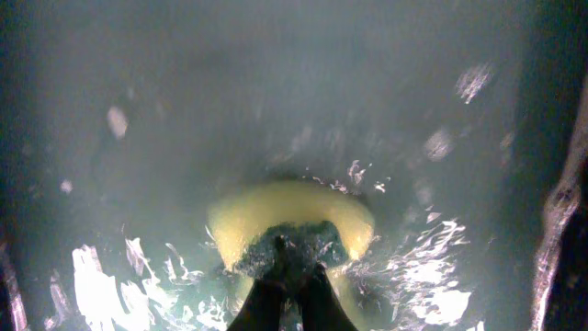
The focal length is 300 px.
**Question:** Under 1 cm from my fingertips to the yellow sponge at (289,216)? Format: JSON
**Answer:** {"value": false}

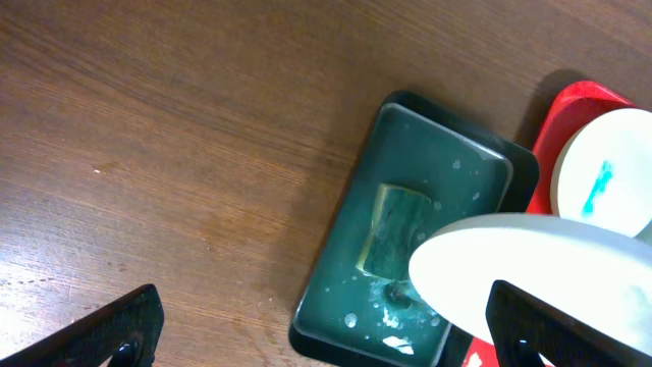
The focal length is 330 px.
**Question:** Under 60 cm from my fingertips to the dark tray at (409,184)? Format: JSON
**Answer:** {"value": true}

